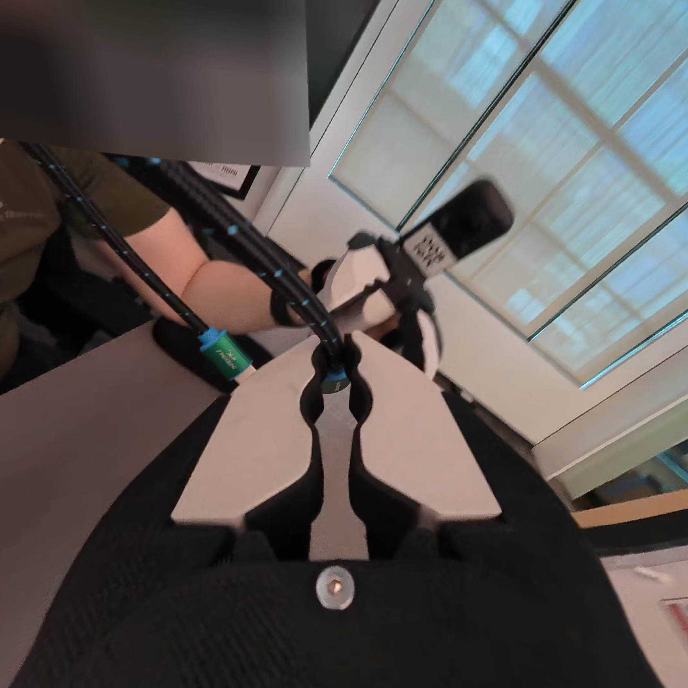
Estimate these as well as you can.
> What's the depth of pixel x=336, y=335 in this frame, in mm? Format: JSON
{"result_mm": 112}
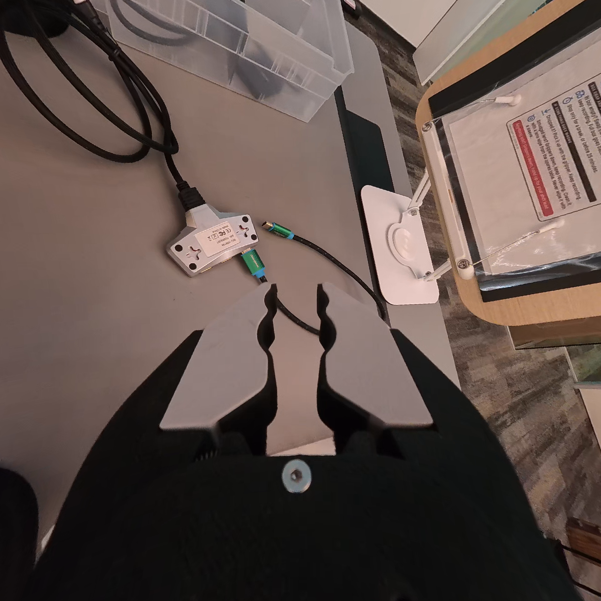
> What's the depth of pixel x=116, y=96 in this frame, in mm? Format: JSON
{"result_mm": 275}
